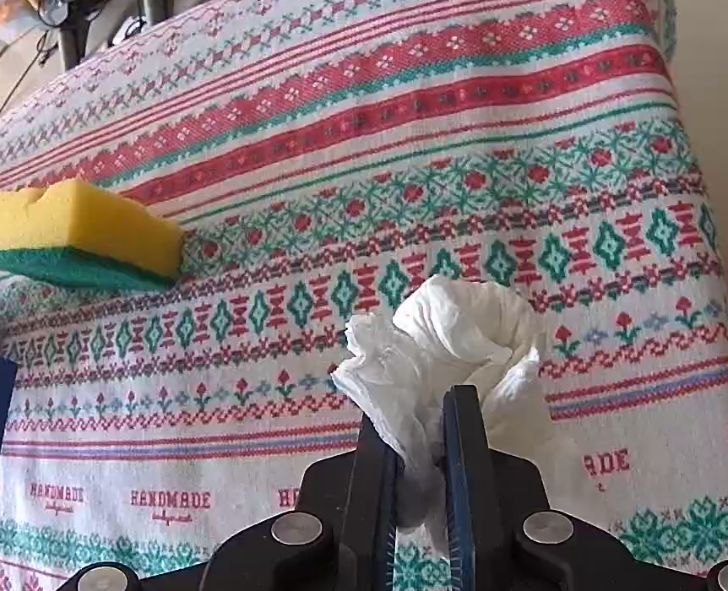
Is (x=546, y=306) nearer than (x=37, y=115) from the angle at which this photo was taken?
Yes

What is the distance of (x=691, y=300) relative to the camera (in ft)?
0.563

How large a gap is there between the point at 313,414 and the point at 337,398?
0.010 metres

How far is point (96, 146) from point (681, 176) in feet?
0.921

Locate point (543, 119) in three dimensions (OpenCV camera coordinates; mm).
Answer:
(64, -63, 213)

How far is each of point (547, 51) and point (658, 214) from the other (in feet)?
0.266

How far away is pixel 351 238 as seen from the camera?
0.726 ft

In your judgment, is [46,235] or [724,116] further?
[724,116]

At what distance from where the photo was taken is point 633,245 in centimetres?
18.6

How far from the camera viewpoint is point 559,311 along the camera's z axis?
0.189 m

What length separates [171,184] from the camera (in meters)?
0.274

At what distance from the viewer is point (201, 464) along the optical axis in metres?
0.222

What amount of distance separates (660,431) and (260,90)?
0.213 m

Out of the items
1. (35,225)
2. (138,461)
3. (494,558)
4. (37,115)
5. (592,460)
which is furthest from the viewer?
(37,115)

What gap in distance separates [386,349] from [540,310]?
0.096 m

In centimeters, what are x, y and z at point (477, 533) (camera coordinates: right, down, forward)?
(1.2, 2.8, 6.8)

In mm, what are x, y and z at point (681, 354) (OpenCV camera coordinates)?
(93, 19, 168)

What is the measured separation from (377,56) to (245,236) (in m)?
0.090

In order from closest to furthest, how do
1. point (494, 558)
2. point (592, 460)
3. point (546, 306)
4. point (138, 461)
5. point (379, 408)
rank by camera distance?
point (494, 558), point (379, 408), point (592, 460), point (546, 306), point (138, 461)

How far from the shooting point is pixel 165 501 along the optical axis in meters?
0.224

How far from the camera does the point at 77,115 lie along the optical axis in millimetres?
332

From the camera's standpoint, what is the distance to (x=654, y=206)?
18.6cm

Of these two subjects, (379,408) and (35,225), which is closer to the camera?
(379,408)
